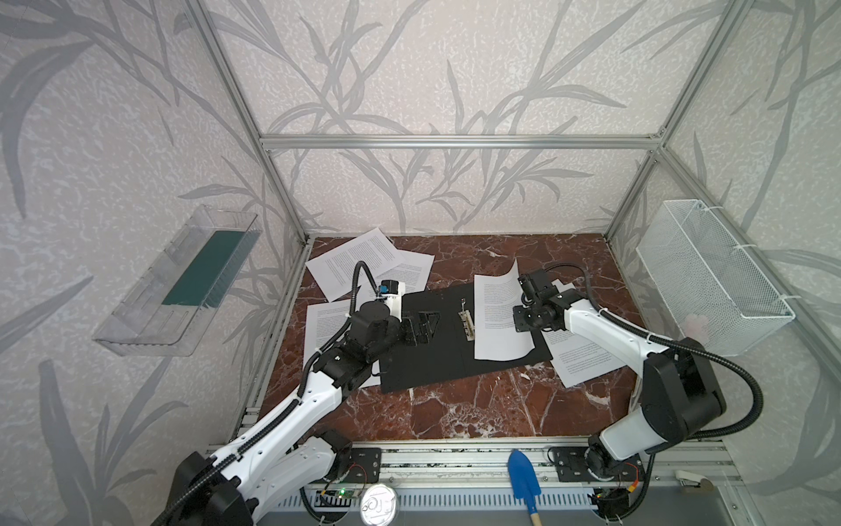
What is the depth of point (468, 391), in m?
0.871
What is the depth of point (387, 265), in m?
1.145
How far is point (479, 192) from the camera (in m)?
1.140
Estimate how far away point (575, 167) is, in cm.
106.6
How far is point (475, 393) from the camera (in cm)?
86.7
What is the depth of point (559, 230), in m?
1.285
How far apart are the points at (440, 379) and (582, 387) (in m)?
0.388
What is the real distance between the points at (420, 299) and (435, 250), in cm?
21.1
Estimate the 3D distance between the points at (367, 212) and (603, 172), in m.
0.834
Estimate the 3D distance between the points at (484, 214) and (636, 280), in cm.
58.8
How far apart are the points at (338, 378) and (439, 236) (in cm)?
76.8
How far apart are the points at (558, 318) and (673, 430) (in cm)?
25.1
